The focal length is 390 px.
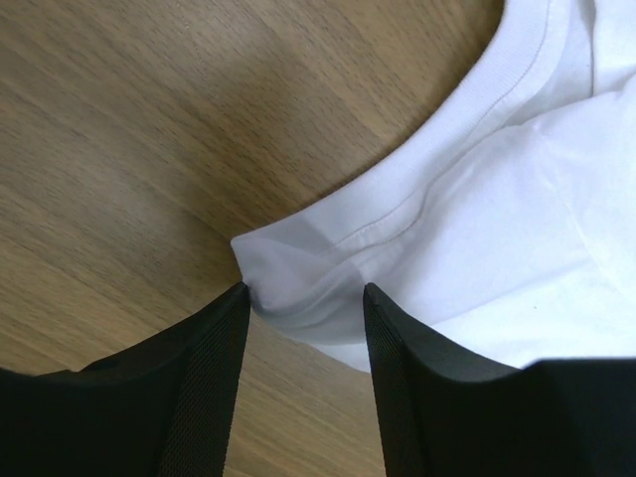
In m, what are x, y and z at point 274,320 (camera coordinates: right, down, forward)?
(-0.018, 0.031, 0.157)

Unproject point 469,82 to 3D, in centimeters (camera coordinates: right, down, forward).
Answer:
(5.4, -5.8, 14.0)

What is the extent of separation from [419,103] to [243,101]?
0.064m

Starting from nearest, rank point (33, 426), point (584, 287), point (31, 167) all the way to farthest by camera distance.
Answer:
point (33, 426) → point (31, 167) → point (584, 287)

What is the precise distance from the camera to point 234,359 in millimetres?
122

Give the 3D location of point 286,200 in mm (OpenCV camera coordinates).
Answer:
(-13, -16, 148)

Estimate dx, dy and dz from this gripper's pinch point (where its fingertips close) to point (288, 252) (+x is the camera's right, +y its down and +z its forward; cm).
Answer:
(-0.6, -1.5, 0.2)

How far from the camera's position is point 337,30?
0.428 feet

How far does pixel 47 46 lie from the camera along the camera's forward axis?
0.385 ft

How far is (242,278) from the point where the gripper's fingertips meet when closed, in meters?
0.026

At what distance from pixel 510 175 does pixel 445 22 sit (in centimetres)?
6.0

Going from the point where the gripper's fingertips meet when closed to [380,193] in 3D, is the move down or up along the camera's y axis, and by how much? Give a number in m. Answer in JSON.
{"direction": "up", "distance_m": 0.038}

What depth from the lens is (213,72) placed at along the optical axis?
0.128 meters

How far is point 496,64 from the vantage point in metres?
0.137

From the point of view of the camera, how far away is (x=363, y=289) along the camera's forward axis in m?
0.157

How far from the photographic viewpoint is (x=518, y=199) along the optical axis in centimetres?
15.0

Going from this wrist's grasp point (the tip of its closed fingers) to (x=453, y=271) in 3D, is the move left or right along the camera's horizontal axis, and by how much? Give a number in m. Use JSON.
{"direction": "right", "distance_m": 0.060}

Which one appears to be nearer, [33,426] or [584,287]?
[33,426]

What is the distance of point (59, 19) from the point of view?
0.116 meters

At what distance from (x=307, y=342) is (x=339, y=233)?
50 millimetres

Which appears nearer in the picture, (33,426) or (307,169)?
(33,426)

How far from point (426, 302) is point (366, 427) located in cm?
8.2

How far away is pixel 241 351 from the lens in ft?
0.432

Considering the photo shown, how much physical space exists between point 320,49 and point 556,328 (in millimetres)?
167

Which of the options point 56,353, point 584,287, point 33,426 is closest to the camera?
point 33,426

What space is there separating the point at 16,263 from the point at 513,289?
7.72 inches
